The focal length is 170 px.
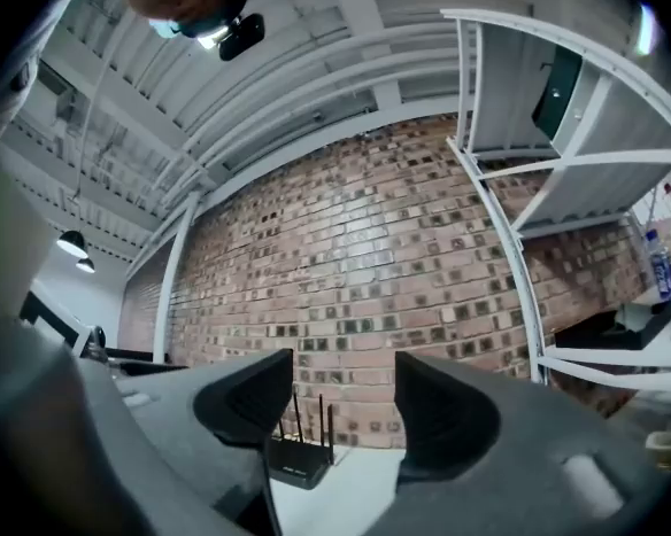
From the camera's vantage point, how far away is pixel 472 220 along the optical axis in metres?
0.536

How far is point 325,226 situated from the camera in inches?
31.22

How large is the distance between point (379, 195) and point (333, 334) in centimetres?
62.1

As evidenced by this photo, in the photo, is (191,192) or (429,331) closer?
(429,331)

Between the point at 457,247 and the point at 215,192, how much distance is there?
211.3 centimetres

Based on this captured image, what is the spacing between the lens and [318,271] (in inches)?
28.70

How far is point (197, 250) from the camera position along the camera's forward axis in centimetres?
129.1

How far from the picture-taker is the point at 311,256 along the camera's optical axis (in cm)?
76.8

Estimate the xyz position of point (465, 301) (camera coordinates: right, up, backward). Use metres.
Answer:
(0.423, -0.111, -0.476)

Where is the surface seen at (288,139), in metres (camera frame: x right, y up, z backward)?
(-0.486, 1.304, -1.492)

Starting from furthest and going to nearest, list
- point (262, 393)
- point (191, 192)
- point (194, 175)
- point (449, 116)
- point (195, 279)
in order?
1. point (191, 192)
2. point (194, 175)
3. point (195, 279)
4. point (449, 116)
5. point (262, 393)

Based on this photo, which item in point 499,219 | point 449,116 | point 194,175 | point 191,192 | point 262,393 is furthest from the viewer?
point 191,192

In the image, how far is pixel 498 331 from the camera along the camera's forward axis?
15.83 inches

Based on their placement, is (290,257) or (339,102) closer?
(290,257)

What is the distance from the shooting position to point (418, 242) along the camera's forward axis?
0.600m

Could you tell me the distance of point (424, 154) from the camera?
713mm

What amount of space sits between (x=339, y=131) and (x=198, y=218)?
5.294 feet

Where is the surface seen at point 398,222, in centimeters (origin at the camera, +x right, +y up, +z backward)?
(25.2, 18.6, -66.0)

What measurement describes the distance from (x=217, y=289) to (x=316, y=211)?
782 millimetres

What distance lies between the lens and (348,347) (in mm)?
580

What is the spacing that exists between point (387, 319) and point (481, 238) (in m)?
0.457

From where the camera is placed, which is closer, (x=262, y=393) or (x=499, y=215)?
(x=262, y=393)

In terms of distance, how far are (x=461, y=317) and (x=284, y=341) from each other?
668 mm
